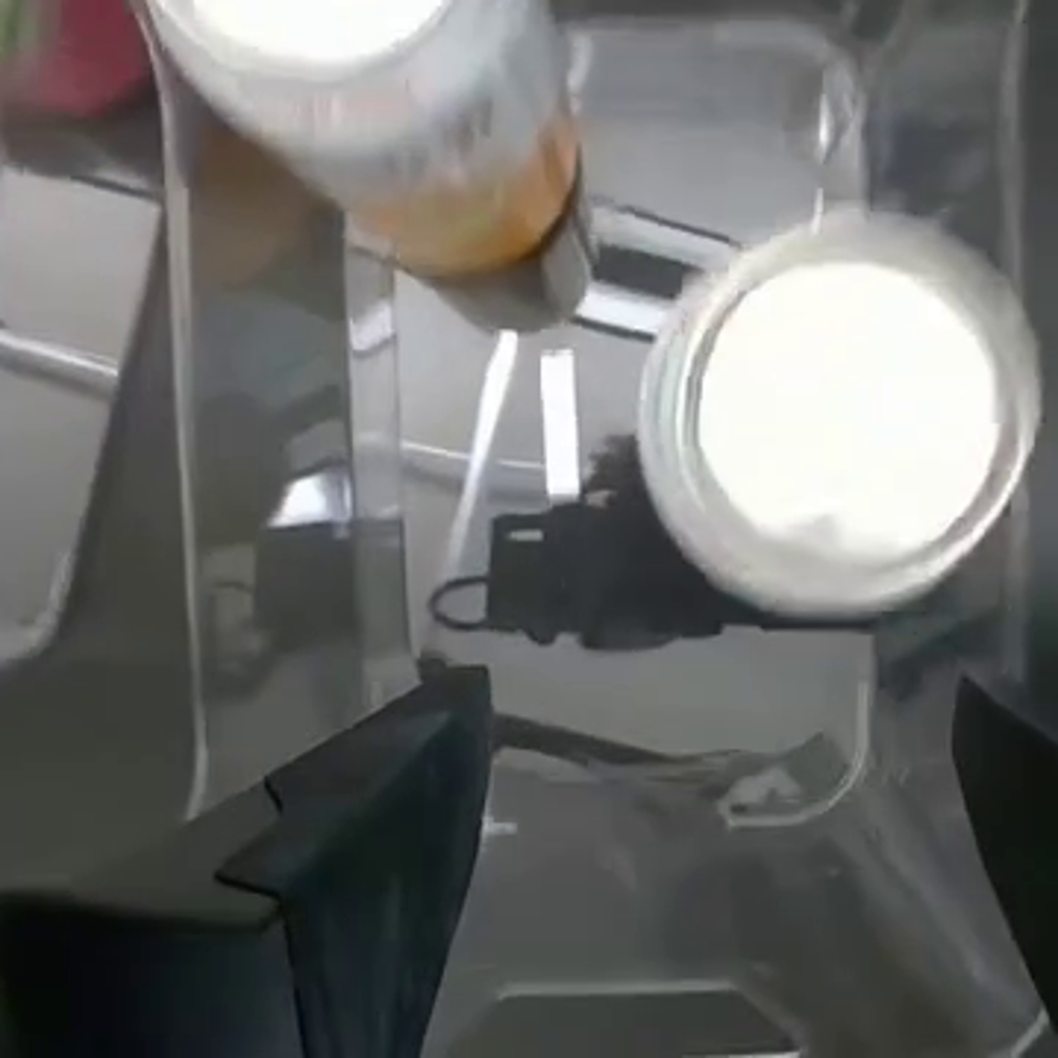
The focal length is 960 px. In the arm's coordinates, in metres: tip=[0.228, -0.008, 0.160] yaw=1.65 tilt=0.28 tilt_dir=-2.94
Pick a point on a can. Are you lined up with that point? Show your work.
Can: at (841, 380)
Going straight down, the gripper lands at: (696, 549)
Error right in the picture: about 0.020 m
Error up in the picture: about 0.040 m
Picture right, in the arm's axes = (cos(yaw), sin(yaw)) = (cos(1.65), sin(1.65)) = (-0.079, 0.997)
Picture up, in the arm's axes = (-sin(yaw), cos(yaw)) = (-0.997, -0.079)
Move = error right * picture right + error up * picture up = 0.020 * (-0.079, 0.997) + 0.040 * (-0.997, -0.079) = (-0.041, 0.017) m
Target = tip + move = (0.228, -0.008) + (-0.041, 0.017) = (0.187, 0.009) m
Length of the move = sqrt((-0.041)^2 + 0.017^2) = 0.044 m
Lined up (within 0.02 m)? 0.044 >= 0.02, so no
